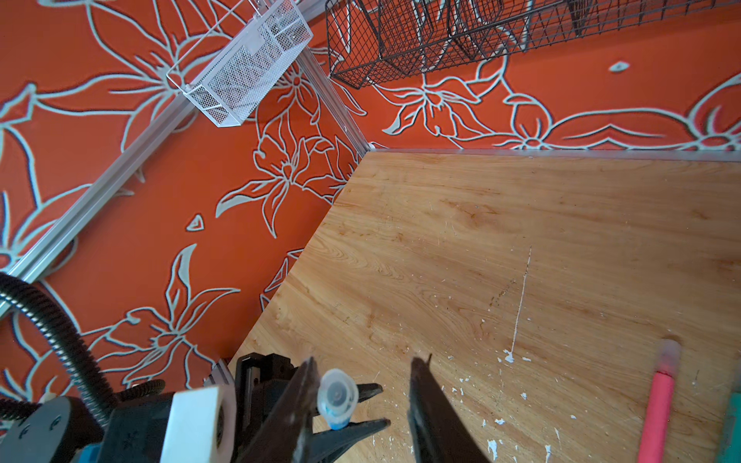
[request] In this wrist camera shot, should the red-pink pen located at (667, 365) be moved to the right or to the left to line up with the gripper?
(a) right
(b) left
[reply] (b)
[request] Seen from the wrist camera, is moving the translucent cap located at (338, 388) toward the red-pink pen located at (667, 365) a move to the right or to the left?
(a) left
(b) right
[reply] (b)
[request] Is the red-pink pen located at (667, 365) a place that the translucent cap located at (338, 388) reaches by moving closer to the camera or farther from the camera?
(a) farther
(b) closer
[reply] (a)
